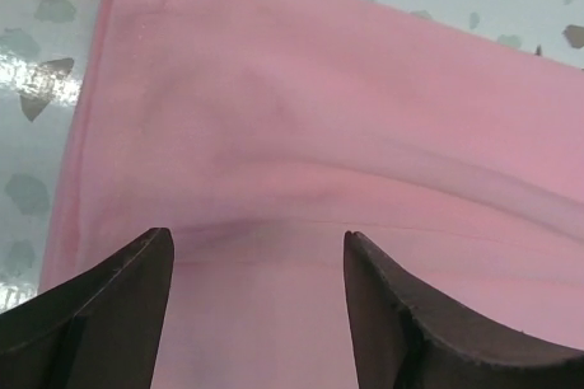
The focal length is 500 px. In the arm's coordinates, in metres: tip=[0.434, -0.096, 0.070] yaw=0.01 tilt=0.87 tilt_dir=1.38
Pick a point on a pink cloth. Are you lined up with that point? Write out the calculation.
Pink cloth: at (266, 115)
Where the gripper would land if lowered straight down: (229, 220)
Gap right in the picture ≈ 0.015 m
Gap up in the picture ≈ 0.044 m
Picture right, in the arm's axes = (cos(yaw), sin(yaw)) = (cos(0.01), sin(0.01)) = (1.000, 0.010)
Picture up, in the arm's axes = (-sin(yaw), cos(yaw)) = (-0.010, 1.000)
Move = gap right * picture right + gap up * picture up = 0.015 * (1.000, 0.010) + 0.044 * (-0.010, 1.000) = (0.015, 0.044) m
New position = tip + move = (0.434, -0.096) + (0.015, 0.044) = (0.449, -0.052) m
Distance to move = sqrt(0.015^2 + 0.044^2) = 0.046 m
Lined up (within 0.02 m)? 0.046 >= 0.02, so no
